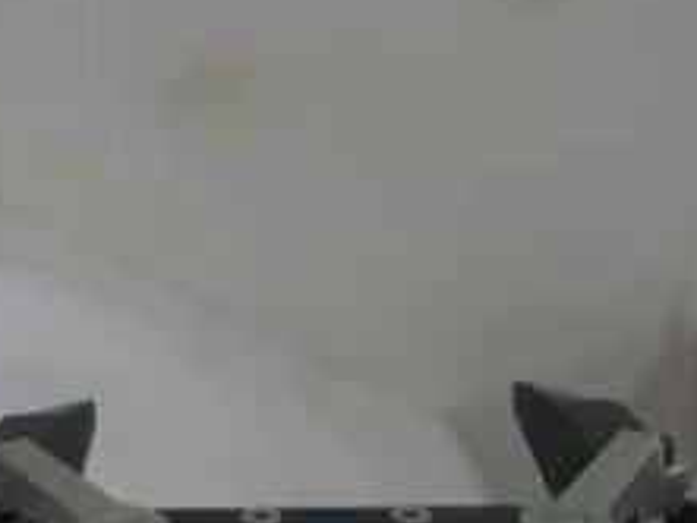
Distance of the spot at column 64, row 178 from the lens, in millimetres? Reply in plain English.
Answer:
The spot at column 64, row 178 has a depth from the camera of 701 mm.
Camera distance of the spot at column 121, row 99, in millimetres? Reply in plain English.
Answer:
The spot at column 121, row 99 lies at roughly 692 mm from the camera.
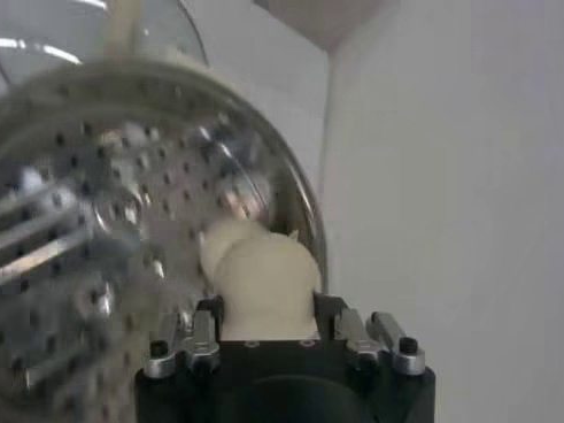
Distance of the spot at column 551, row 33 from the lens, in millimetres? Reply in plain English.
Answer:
The spot at column 551, row 33 has a depth from the camera of 466 mm.
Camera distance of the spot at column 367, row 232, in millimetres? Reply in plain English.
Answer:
The spot at column 367, row 232 lies at roughly 584 mm from the camera.
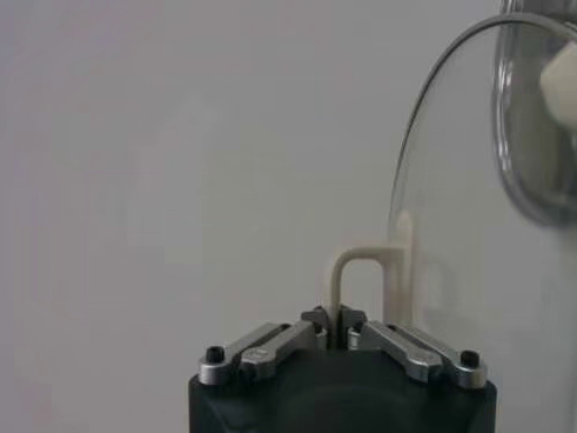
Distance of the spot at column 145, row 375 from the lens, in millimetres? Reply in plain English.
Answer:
The spot at column 145, row 375 has a depth from the camera of 575 mm.
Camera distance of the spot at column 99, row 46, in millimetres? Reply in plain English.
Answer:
The spot at column 99, row 46 lies at roughly 544 mm from the camera.
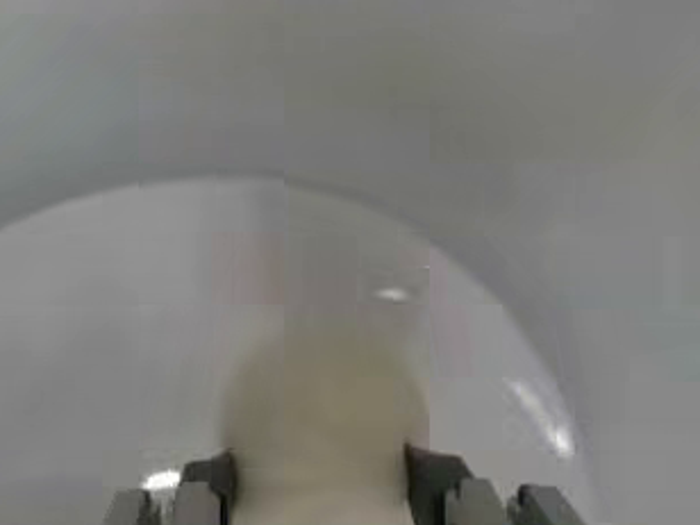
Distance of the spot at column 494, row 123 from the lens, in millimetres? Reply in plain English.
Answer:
The spot at column 494, row 123 has a depth from the camera of 321 mm.
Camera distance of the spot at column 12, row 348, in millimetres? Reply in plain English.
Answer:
The spot at column 12, row 348 lies at roughly 232 mm from the camera.
